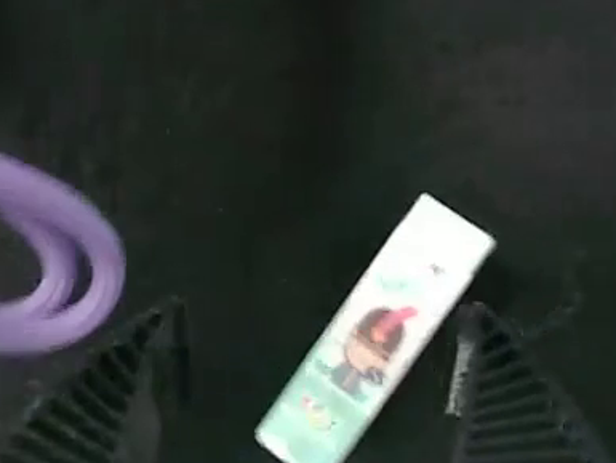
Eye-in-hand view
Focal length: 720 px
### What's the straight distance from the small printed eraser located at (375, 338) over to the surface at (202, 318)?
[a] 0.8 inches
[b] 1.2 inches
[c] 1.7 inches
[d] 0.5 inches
[c] 1.7 inches

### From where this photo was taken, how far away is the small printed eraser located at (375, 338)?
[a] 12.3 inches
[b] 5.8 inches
[b] 5.8 inches

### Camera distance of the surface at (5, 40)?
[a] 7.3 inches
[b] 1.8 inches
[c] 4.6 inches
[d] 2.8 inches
[a] 7.3 inches

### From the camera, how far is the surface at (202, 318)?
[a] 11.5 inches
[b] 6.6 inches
[b] 6.6 inches

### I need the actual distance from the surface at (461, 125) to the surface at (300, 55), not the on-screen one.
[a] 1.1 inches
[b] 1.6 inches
[b] 1.6 inches

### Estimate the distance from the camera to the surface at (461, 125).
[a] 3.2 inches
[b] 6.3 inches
[b] 6.3 inches

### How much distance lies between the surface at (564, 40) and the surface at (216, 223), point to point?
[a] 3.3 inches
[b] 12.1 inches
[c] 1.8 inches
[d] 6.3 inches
[a] 3.3 inches

